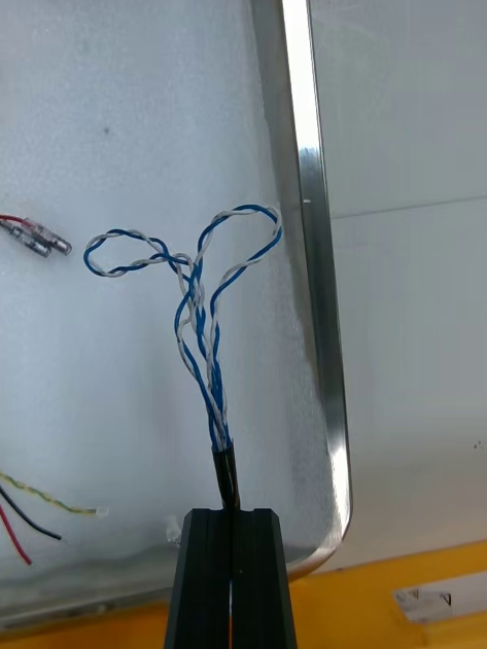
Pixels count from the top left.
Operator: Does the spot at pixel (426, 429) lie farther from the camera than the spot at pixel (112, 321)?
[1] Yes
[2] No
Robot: [1]
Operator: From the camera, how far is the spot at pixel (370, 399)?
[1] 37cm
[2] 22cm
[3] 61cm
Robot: [2]
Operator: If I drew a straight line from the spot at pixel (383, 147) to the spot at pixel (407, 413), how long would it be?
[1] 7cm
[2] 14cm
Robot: [2]
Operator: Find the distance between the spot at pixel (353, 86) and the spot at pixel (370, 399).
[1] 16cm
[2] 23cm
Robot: [1]
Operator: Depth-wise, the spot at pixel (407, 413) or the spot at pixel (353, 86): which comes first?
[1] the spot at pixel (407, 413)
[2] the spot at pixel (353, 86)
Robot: [2]
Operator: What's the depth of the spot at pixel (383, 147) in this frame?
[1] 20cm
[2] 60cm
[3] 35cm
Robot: [1]
